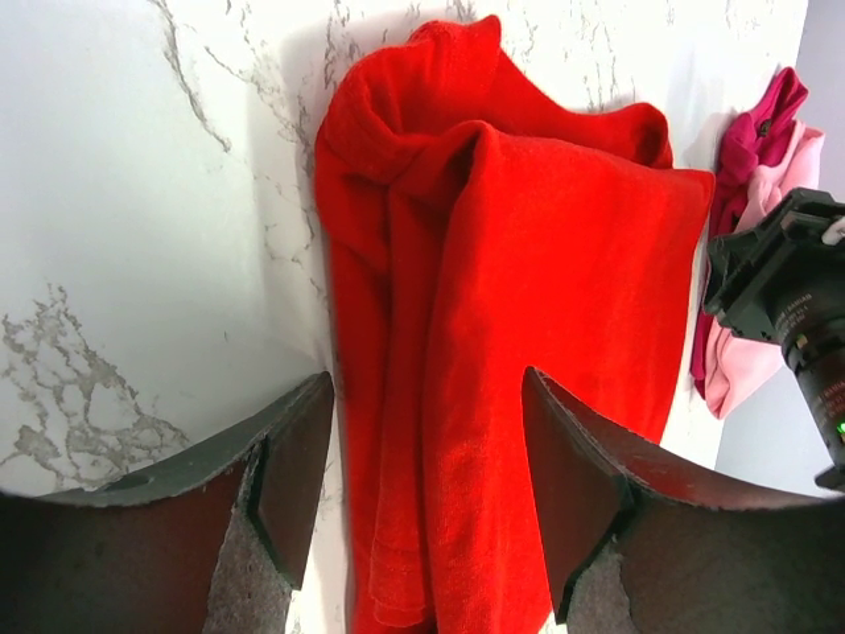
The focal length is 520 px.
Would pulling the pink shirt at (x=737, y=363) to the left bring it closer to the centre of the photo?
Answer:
Yes
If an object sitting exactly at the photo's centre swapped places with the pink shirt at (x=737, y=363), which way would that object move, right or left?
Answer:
Right
